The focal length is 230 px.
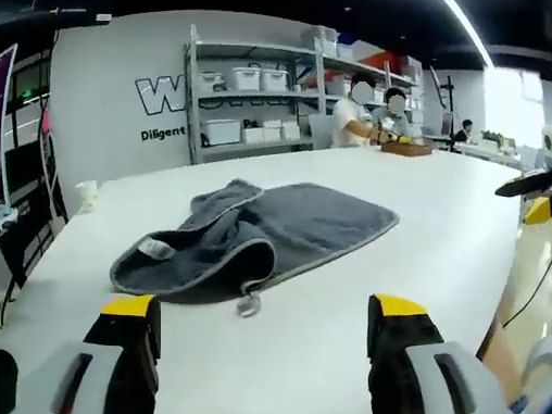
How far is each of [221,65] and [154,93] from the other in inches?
35.26

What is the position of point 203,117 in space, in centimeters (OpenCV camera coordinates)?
(-87.2, -108.5, 255.7)

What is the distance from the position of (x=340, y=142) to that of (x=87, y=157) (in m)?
2.661

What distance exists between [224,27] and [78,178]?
2.619 m

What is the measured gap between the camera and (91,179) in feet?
6.548

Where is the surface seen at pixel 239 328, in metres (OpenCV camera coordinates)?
(-0.036, 0.127, 0.213)

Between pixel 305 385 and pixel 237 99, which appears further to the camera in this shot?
pixel 237 99

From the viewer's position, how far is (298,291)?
0.874 ft

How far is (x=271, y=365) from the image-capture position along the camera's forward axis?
170mm

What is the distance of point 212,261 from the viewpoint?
28.9cm

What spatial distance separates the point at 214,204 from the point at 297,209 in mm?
177

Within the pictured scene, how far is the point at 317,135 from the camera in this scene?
2.017 m

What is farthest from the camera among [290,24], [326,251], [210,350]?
[290,24]

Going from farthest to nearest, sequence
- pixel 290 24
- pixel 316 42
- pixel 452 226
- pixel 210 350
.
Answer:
pixel 290 24
pixel 316 42
pixel 452 226
pixel 210 350

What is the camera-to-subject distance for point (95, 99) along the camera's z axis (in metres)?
1.759

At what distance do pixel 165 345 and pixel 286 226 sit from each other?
0.949 feet

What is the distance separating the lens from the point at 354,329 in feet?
0.668

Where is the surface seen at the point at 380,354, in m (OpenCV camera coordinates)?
(0.040, 0.056, 0.067)

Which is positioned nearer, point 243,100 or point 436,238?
point 436,238

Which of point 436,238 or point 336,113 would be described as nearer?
point 436,238

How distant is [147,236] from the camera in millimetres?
304

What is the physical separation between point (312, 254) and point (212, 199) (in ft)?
0.736

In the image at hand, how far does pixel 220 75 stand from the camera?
2.070 m
